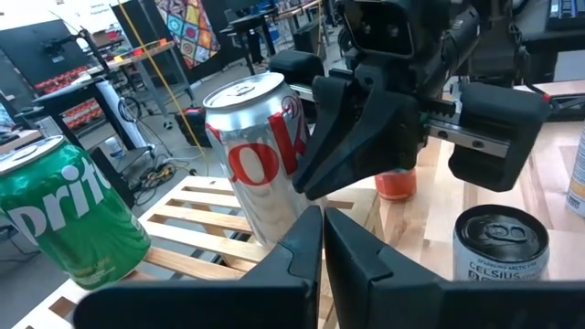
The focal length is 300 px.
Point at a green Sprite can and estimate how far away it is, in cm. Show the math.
Pixel: (64, 206)
Edges: (12, 152), (133, 269)
Apparent span = √((133 - 12)² + (269 - 152)²) = 168 px
Real span ≈ 12.5 cm
Distance = focal length × real span / apparent span = 300 × 12.5 / 168 = 22.3 cm
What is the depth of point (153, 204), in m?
2.442
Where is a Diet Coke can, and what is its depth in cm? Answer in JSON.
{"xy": [257, 129], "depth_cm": 17.1}
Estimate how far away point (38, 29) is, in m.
2.466
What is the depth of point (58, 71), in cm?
257.1
